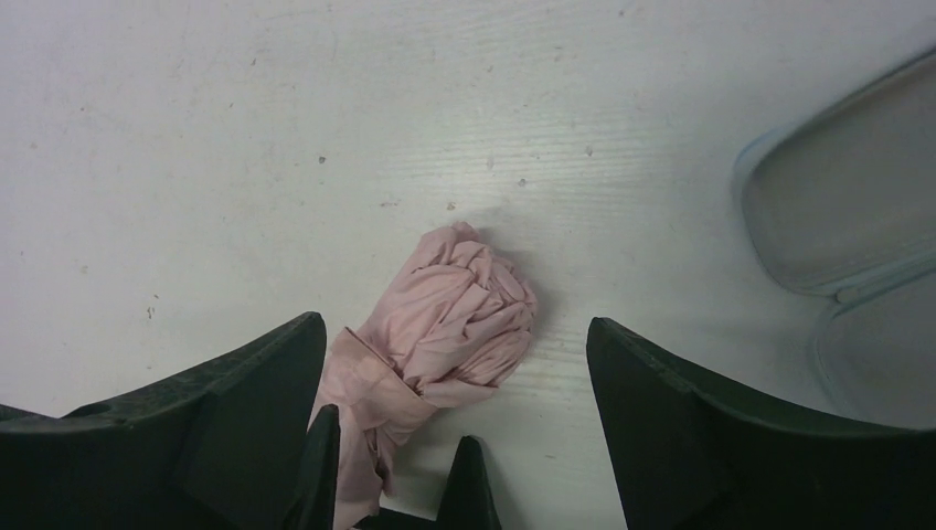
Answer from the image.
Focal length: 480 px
Operator: A hand reaching in from which edge of the photo is more likely to knock the case lid, left or right? Format: JSON
Robot: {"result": "right"}
Operator: In a left-to-right scan of the image, is the case lid met before or after the midpoint? Format: JSON
Robot: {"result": "after"}
